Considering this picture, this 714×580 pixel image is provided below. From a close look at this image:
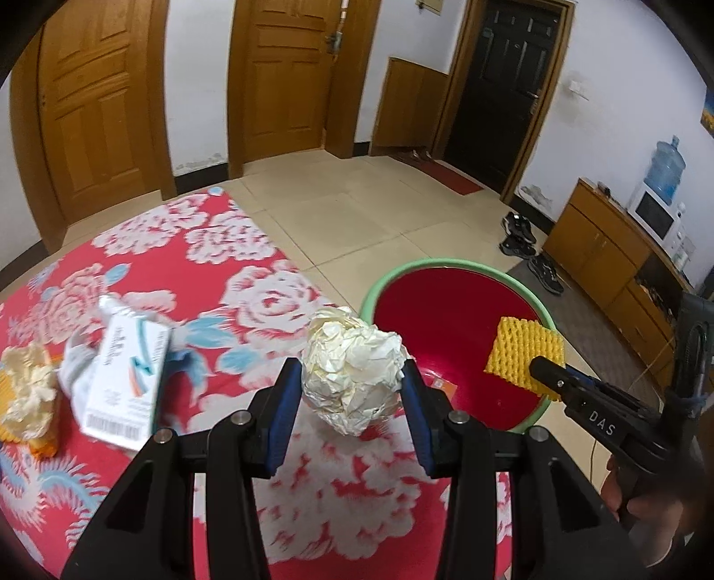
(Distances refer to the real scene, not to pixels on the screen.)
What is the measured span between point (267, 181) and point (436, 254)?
109.4 centimetres

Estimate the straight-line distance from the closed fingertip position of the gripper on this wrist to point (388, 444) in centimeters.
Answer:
7.6

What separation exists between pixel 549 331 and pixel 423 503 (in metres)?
0.171

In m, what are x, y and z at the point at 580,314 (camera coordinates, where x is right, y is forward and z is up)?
(1.250, 1.130, -0.107)

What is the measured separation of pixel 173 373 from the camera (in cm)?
17.0

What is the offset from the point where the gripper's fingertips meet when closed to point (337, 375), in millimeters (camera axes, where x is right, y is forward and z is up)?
(-7, -22, 2)

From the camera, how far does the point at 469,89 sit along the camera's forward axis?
1.840 meters

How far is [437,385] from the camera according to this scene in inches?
17.12

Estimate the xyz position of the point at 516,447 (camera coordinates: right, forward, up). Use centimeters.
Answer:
(4.9, 6.3, -4.6)

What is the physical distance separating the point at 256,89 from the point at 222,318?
1.868 meters

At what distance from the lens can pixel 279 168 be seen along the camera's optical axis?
169.1cm

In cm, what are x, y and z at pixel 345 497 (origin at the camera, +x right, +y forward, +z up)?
(-0.5, 13.6, -12.4)

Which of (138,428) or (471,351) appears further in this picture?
(471,351)

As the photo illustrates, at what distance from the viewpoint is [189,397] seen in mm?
161

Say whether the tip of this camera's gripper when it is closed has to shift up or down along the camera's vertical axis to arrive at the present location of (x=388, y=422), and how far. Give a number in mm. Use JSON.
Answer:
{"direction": "down", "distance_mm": 53}

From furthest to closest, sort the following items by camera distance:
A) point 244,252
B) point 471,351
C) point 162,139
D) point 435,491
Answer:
point 162,139
point 471,351
point 244,252
point 435,491

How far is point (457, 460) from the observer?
0.062 metres

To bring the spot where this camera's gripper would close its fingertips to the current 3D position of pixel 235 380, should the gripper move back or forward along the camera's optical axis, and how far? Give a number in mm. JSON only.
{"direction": "forward", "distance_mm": 47}

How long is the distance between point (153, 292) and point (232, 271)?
86 millimetres

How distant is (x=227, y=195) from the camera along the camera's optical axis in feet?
1.144

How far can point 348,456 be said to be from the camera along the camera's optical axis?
6.10 inches

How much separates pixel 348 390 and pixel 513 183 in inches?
94.00

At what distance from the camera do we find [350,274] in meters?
1.092

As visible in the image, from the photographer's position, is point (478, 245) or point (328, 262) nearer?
point (328, 262)

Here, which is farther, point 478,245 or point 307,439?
point 478,245

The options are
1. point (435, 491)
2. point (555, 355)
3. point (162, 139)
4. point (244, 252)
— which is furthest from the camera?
point (162, 139)

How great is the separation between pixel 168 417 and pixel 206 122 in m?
1.623
